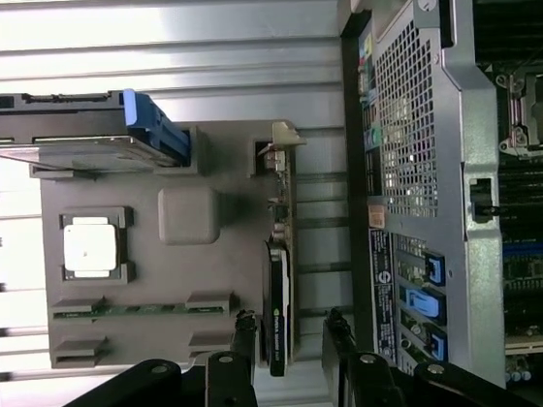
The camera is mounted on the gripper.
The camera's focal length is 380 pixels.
Operator: Tell me if the spot at pixel x=526, y=140 is nearer to the camera than 46 centimeters.
Robot: Yes.
Operator: The spot at pixel x=429, y=350 or the spot at pixel x=379, y=87, farther from camera?
Robot: The spot at pixel x=379, y=87.
Operator: depth from camera for the spot at pixel x=58, y=316
In cm, please.
Robot: 30.3 centimeters.
Operator: camera to the spot at pixel x=255, y=145 distance pls
In cm, please.
Robot: 29.3 centimeters.
Operator: What's farther from the viewpoint: the spot at pixel x=461, y=391 or the spot at pixel x=399, y=78?
Robot: The spot at pixel x=399, y=78.
Operator: Distance from the spot at pixel x=429, y=350 to the spot at pixel x=399, y=78, in cm?
Robot: 16.2 centimeters.
